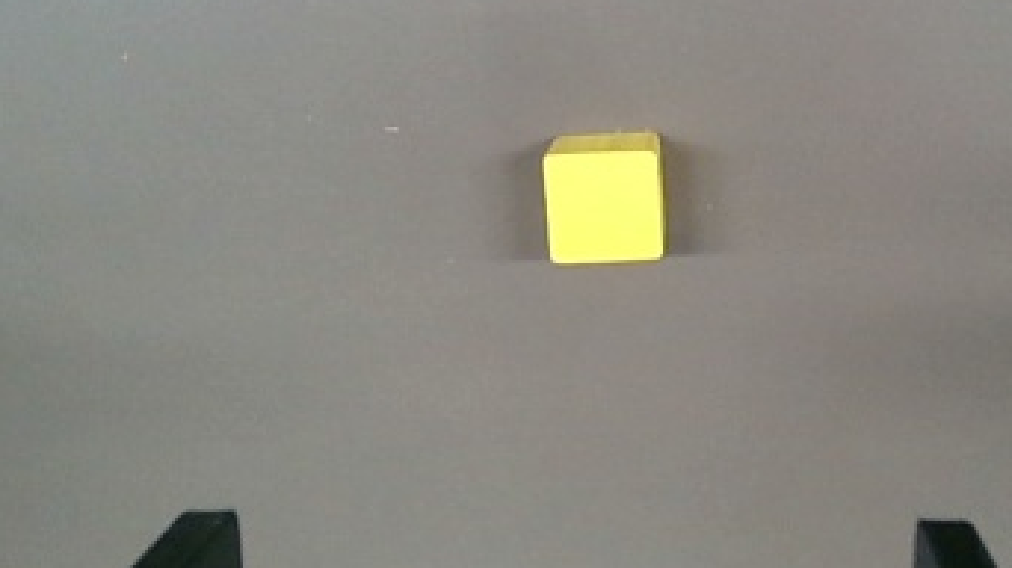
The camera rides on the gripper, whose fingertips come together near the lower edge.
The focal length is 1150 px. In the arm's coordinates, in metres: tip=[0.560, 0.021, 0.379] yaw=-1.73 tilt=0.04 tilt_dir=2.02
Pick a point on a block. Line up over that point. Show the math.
Block: pixel (605, 199)
Spot straight below the gripper: (658, 163)
Error right in the image ≈ -0.023 m
Error up in the image ≈ -0.016 m
Image right, in the arm's axes = (cos(yaw), sin(yaw)) = (cos(-1.73), sin(-1.73)) = (-0.159, -0.987)
Image up, in the arm's axes = (-sin(yaw), cos(yaw)) = (0.987, -0.159)
Move = error right · image right + error up · image up = -0.023 · (-0.159, -0.987) + (-0.016) · (0.987, -0.159) = (-0.012, 0.025) m
New position = tip + move = (0.560, 0.021) + (-0.012, 0.025) = (0.548, 0.046) m
Length of the move = √((-0.012)² + 0.025²) = 0.028 m
Already lined up (within 0.02 m)? 0.028 ≥ 0.02, so no
